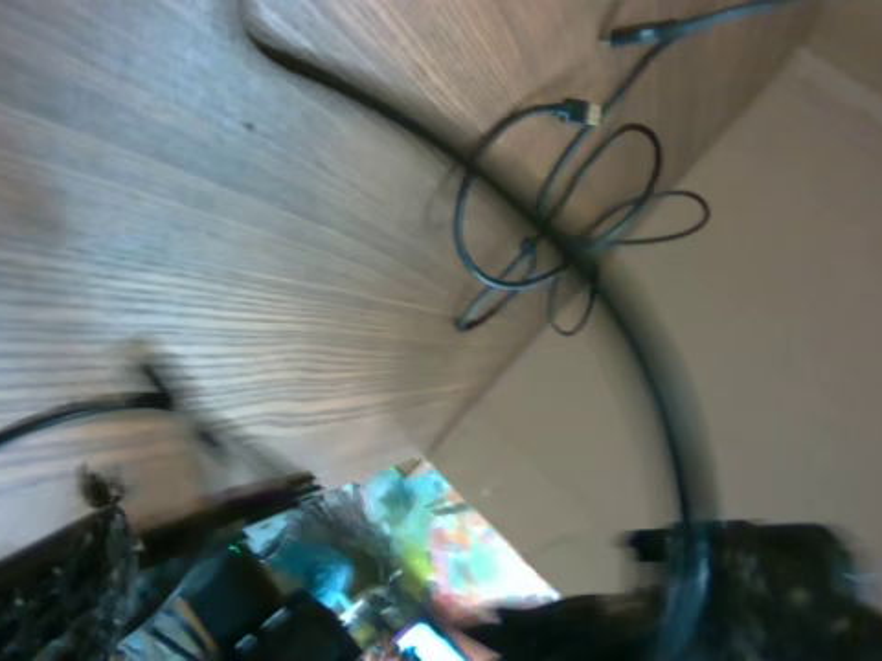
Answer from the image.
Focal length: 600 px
For the fingertips to be even with the small plug @ (579, 111), the arm must advance 34.7 cm.
For the fingers to line up with the small plug @ (579, 111), the hand should shift 10.5 cm to the right.
In the wrist view, the vertical jog that puts the tool tip in line with the small plug @ (579, 111) is 3.1 cm up.
